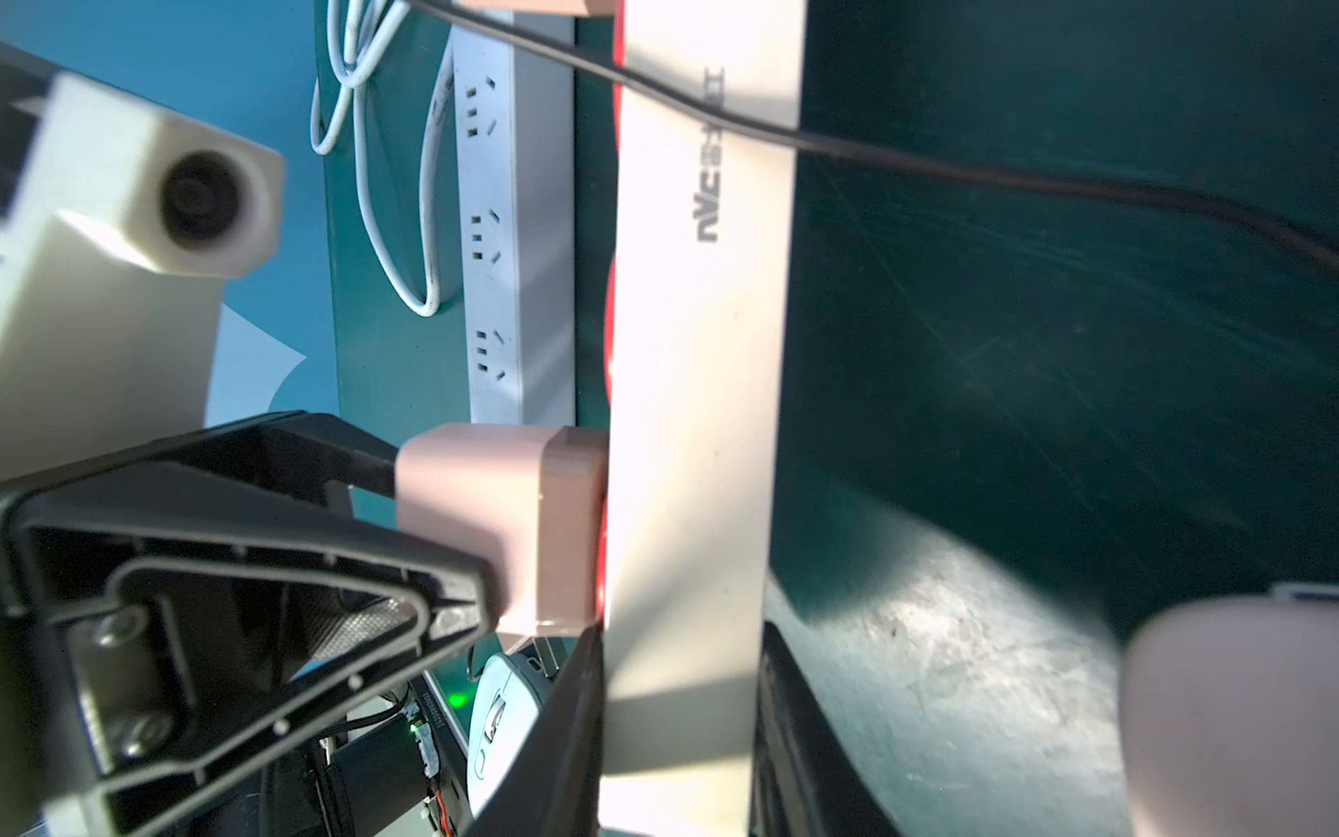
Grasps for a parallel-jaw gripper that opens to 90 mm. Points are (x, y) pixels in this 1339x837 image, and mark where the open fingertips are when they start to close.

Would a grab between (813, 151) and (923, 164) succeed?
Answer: Yes

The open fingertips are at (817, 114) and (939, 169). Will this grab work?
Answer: Yes

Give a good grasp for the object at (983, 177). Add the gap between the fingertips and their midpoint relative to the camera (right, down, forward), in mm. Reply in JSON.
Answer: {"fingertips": [[861, 264], [928, 33]], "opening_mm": 42, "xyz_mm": [48, -48, 100]}

